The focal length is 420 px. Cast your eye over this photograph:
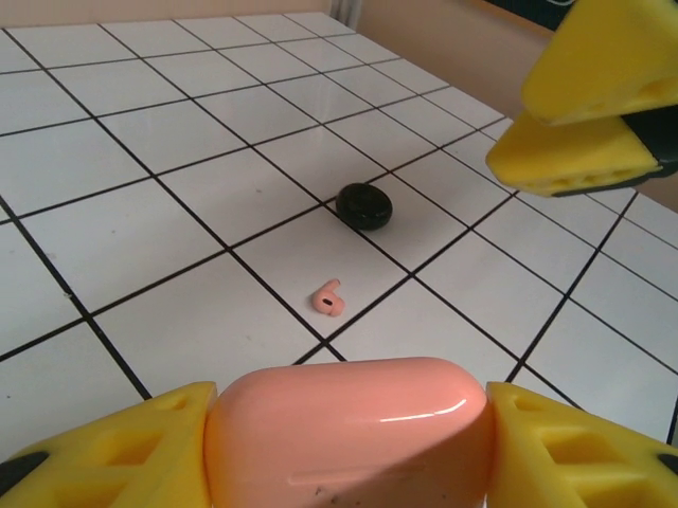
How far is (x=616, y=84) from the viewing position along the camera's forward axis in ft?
0.352

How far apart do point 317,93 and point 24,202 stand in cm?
34.0

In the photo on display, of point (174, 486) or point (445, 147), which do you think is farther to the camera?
point (445, 147)

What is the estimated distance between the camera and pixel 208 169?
36.3cm

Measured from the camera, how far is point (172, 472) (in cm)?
6.1

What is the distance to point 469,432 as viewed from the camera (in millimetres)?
77

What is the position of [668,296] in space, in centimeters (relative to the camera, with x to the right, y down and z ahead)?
(31.3, 3.8, 39.1)

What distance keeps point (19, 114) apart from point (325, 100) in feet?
1.015

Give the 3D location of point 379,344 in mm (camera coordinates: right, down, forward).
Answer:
(28, 58, 277)

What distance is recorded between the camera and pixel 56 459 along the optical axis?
0.061 metres

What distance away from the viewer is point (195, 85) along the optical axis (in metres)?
0.463

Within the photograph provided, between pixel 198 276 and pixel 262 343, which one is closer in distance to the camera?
pixel 262 343

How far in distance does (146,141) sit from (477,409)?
1.234 ft

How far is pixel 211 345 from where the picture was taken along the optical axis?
24.8 cm

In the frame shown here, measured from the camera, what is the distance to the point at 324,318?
281 mm

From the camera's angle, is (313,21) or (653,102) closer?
(653,102)

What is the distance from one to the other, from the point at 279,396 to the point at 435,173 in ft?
1.333
